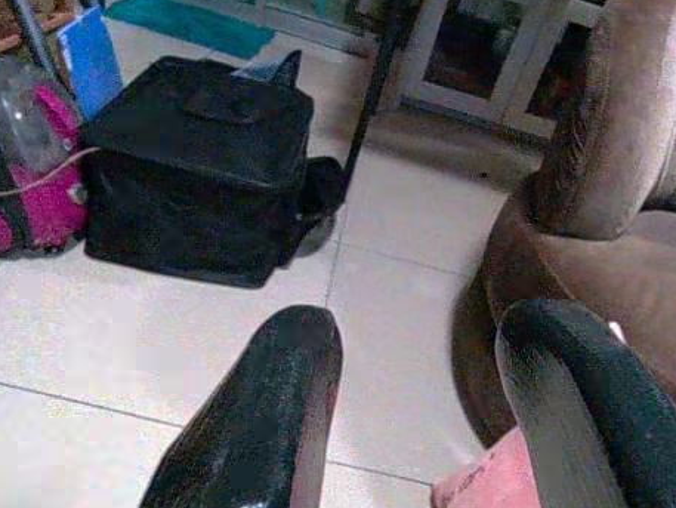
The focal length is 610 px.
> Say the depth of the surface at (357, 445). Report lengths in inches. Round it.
about 36 inches
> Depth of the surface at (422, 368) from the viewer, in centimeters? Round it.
about 107 centimeters
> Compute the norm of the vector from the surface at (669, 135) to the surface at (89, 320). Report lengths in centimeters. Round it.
about 90 centimeters
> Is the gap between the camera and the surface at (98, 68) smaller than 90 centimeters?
no
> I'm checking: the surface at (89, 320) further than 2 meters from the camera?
no
